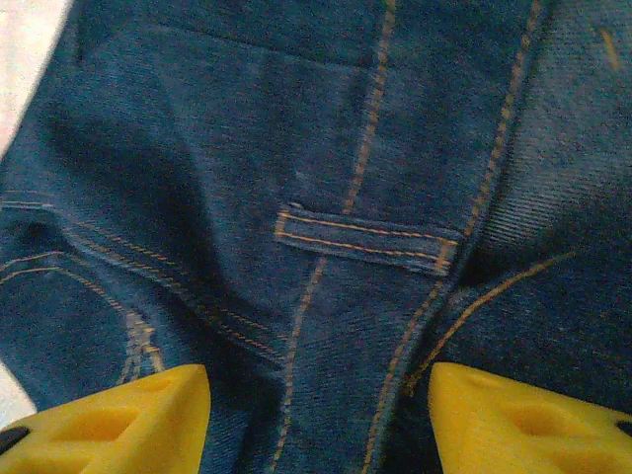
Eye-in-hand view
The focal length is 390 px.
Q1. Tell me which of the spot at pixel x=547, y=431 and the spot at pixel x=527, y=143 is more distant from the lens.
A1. The spot at pixel x=527, y=143 is further.

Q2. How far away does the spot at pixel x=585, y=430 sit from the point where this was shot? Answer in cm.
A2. The depth is 6.1 cm.

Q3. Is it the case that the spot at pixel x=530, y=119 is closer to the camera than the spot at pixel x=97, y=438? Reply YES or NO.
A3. NO

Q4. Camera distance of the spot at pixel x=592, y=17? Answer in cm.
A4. Approximately 9.0 cm.

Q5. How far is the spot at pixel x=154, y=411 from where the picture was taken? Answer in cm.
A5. It's roughly 6.8 cm from the lens.

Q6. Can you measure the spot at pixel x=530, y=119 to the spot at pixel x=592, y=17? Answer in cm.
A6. 2.5 cm

